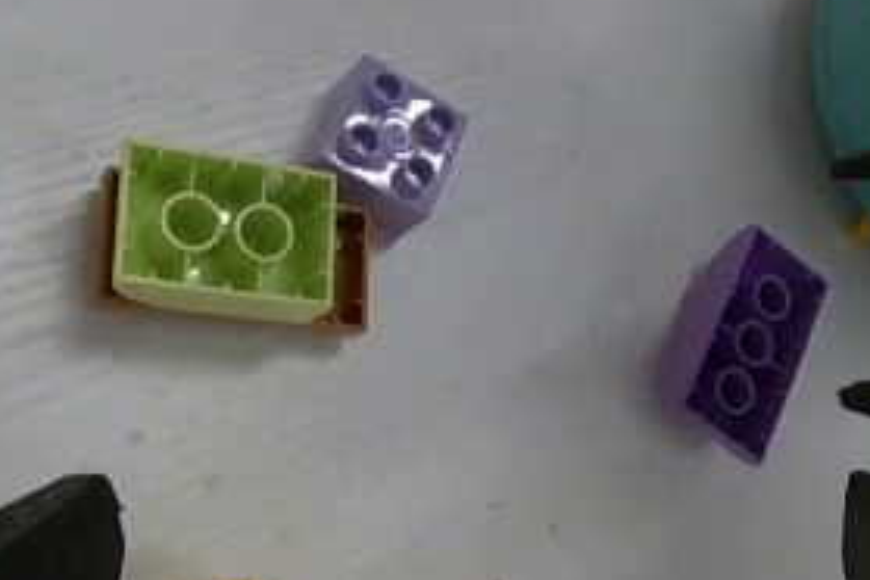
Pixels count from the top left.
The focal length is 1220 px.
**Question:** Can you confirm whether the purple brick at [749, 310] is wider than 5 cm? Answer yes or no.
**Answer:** No

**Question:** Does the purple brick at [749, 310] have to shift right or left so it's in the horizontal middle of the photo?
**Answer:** Left

